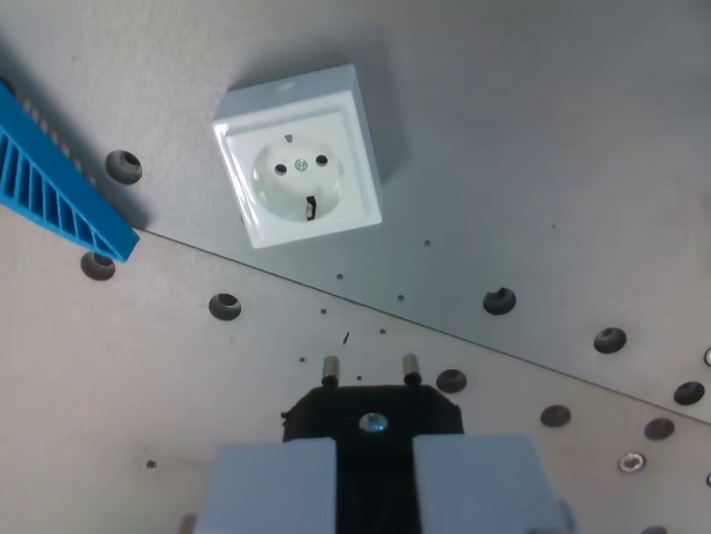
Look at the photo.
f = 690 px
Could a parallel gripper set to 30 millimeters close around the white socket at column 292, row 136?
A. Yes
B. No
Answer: B. No
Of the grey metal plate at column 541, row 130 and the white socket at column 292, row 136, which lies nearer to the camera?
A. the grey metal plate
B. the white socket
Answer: B. the white socket
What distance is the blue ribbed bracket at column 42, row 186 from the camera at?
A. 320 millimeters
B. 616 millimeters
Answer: A. 320 millimeters
